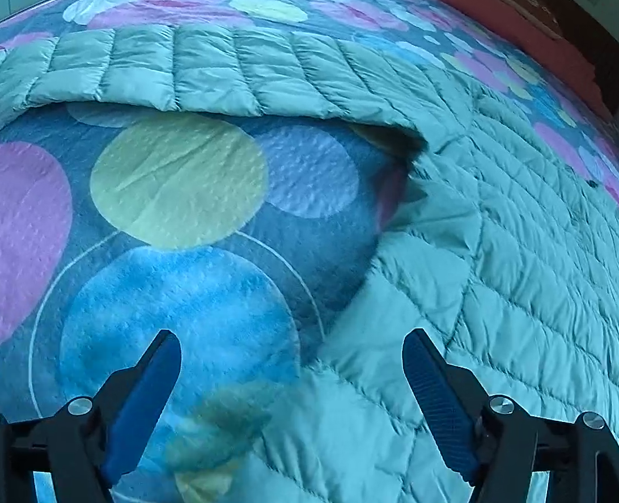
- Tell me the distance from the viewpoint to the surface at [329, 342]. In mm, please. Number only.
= 148
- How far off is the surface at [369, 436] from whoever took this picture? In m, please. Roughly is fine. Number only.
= 0.13
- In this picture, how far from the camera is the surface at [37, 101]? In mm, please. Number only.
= 153
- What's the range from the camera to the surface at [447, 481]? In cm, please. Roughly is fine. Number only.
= 13
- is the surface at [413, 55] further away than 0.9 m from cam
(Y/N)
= N.
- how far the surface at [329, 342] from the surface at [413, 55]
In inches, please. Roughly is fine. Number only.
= 17
